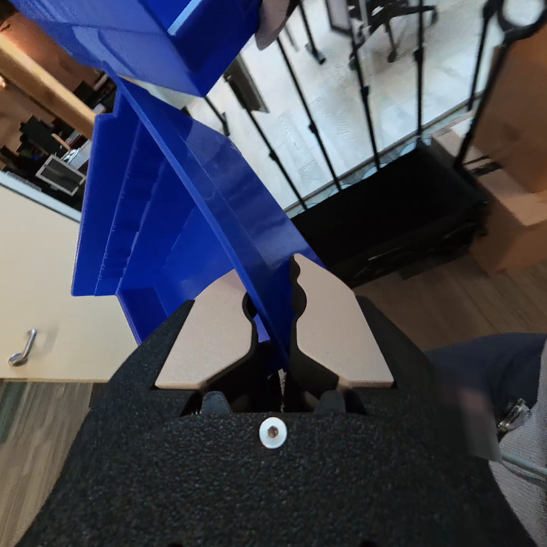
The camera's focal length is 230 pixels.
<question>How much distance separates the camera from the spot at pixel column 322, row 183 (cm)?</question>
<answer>The spot at pixel column 322, row 183 sits about 172.4 centimetres away.</answer>
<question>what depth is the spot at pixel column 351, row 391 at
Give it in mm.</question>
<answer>Approximately 62 millimetres.</answer>
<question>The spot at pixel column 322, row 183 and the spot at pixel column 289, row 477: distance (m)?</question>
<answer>About 1.863 metres.</answer>
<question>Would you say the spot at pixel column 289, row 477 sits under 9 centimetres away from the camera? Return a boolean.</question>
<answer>True</answer>
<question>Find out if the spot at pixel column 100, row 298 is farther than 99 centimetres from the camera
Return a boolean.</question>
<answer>True</answer>
